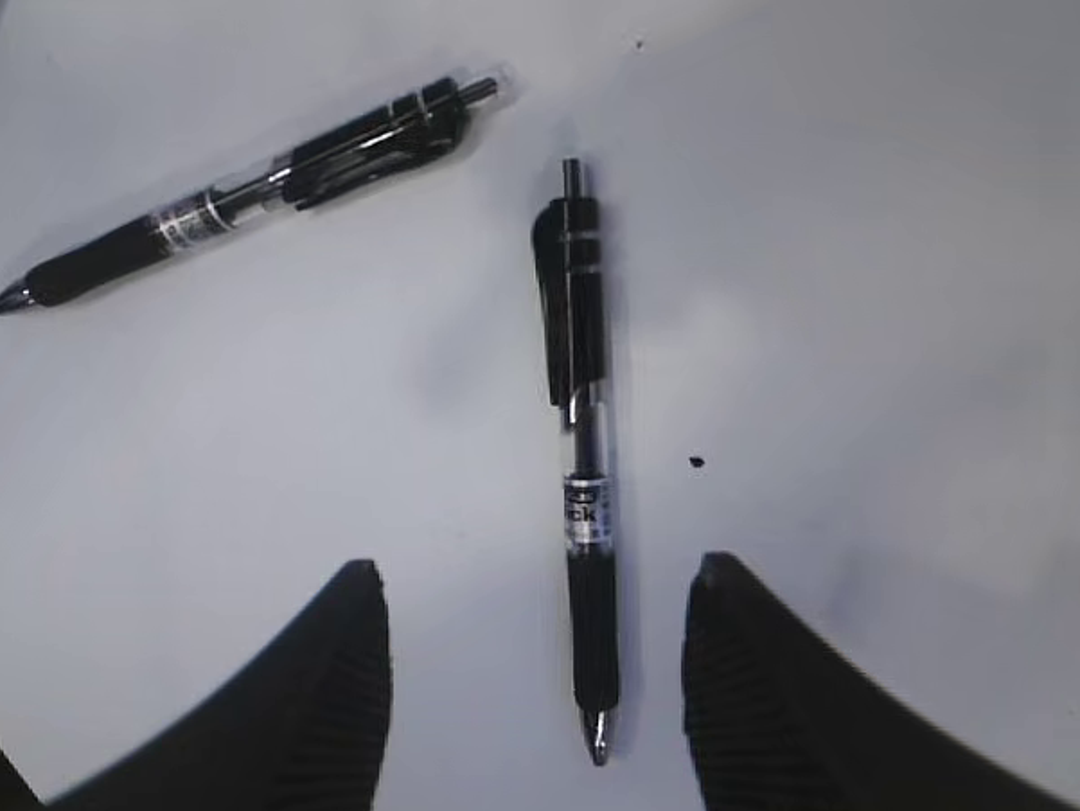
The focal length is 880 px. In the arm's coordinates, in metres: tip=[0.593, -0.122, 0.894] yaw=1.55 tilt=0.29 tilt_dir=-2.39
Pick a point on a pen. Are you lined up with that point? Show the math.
Pen: at (401, 135)
Spot straight below the gripper: (599, 420)
Gap right in the image ≈ -0.047 m
Gap up in the image ≈ 0.065 m
Image right, in the arm's axes = (cos(yaw), sin(yaw)) = (cos(1.55), sin(1.55)) = (0.021, 1.000)
Image up, in the arm's axes = (-sin(yaw), cos(yaw)) = (-1.000, 0.021)
Move = gap right * image right + gap up * image up = -0.047 * (0.021, 1.000) + 0.065 * (-1.000, 0.021) = (-0.066, -0.046) m
Target = tip + move = (0.593, -0.122) + (-0.066, -0.046) = (0.527, -0.168) m
Length of the move = sqrt((-0.066)^2 + (-0.046)^2) = 0.080 m
Lined up (within 0.02 m)? 0.080 >= 0.02, so no
